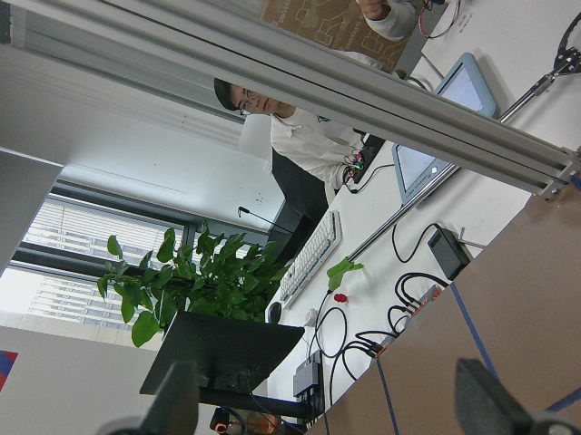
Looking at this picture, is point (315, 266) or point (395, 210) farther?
point (315, 266)

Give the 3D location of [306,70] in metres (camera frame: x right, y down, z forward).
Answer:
(0.014, -0.146, 0.417)

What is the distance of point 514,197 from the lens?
2.345 feet

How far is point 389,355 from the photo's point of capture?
0.799 m

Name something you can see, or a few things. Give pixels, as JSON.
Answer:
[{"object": "bright window", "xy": [45, 272]}]

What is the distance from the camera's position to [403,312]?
0.850 m

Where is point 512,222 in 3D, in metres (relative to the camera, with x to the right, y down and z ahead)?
(0.316, 0.007, 0.607)

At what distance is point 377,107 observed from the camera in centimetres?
45.1

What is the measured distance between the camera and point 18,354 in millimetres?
2292

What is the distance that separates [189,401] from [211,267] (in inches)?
117.35

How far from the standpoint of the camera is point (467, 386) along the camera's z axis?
0.437ft

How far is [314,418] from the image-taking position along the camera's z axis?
1133mm

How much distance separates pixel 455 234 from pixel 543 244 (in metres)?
0.271

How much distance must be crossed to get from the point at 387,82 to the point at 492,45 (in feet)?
1.883

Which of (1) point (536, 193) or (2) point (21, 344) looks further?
(2) point (21, 344)

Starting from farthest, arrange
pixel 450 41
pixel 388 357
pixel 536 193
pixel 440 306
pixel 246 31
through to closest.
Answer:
pixel 450 41 > pixel 388 357 > pixel 440 306 > pixel 536 193 > pixel 246 31

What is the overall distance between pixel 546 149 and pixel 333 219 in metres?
0.855

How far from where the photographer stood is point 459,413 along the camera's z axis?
0.141m
